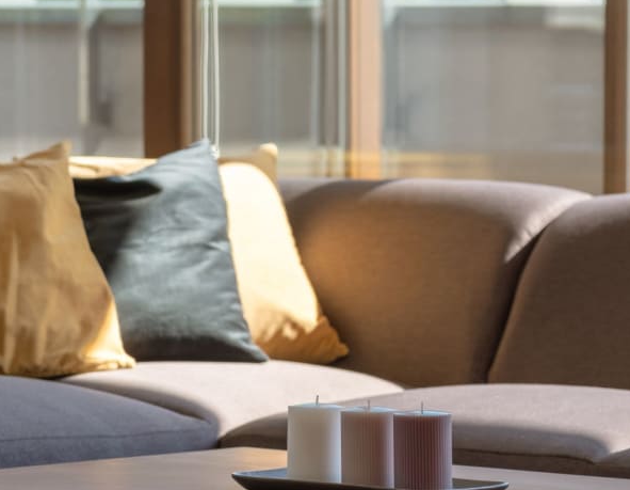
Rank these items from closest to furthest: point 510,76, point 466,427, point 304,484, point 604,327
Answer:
point 304,484 → point 466,427 → point 604,327 → point 510,76

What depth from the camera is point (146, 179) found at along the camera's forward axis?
224 inches

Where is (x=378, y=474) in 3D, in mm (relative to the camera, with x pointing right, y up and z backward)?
(75, -268, -3200)

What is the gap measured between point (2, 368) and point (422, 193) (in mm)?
1316

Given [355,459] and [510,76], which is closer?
[355,459]

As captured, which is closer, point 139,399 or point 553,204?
point 139,399

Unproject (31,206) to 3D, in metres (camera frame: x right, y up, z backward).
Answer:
(-0.55, 0.07, -5.32)

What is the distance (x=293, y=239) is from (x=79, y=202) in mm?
621

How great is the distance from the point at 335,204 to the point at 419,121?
37.7 inches

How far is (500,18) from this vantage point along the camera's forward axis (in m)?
6.76

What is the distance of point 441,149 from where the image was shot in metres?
6.92

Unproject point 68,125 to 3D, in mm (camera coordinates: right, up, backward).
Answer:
(-723, 350, -8039)

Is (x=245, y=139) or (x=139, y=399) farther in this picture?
(x=245, y=139)

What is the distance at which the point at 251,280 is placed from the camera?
5732 millimetres

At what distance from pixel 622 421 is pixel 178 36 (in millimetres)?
3607

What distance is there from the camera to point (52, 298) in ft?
17.0

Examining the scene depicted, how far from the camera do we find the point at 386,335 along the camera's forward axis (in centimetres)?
574

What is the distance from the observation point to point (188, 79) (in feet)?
25.2

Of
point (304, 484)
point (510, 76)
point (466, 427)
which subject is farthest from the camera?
point (510, 76)

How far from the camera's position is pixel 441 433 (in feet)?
10.5

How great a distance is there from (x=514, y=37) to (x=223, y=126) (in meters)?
1.17

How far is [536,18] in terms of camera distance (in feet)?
21.8

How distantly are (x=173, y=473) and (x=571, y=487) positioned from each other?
0.53 m
